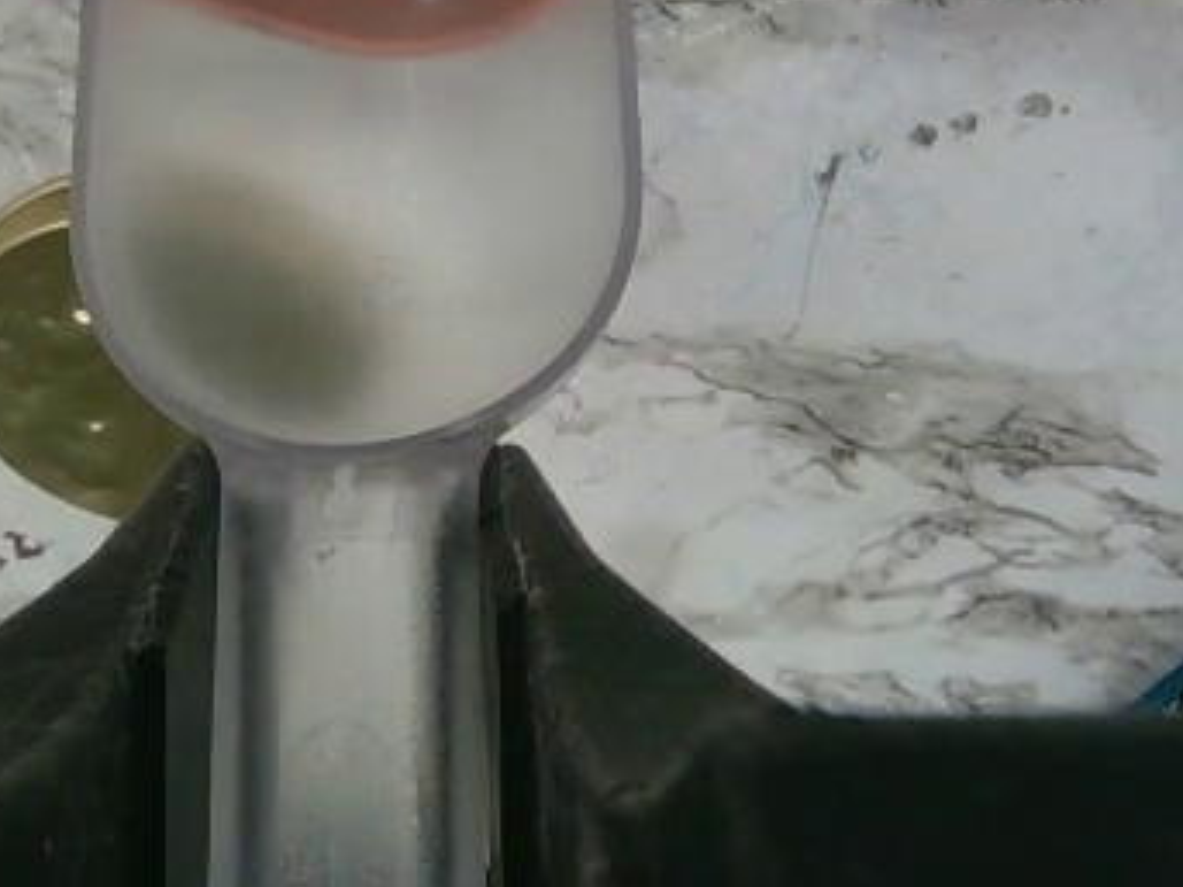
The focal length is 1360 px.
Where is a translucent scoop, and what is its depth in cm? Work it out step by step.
Pixel: (360, 153)
Endpoints: (105, 336), (591, 336)
Apparent size = 591 - 105 = 486 px
Physical size ≈ 4.8 cm
Depth = focal length * physical size / apparent size = 1360 * 4.8 / 486 = 13.4 cm
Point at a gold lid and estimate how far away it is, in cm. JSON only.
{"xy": [46, 402], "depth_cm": 26.6}
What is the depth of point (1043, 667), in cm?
33.0
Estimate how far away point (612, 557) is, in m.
0.308
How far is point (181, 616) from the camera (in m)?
0.095
